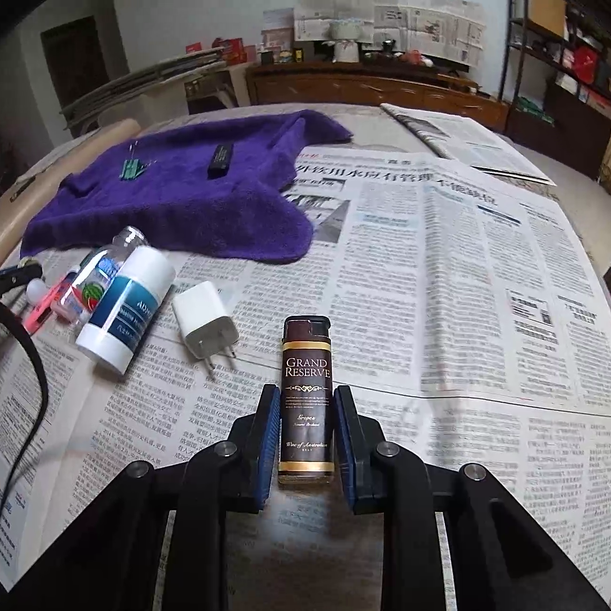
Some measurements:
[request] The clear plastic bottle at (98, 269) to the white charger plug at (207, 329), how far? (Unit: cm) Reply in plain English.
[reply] Measured in 3D, the distance from the clear plastic bottle at (98, 269) to the white charger plug at (207, 329) is 10.2 centimeters.
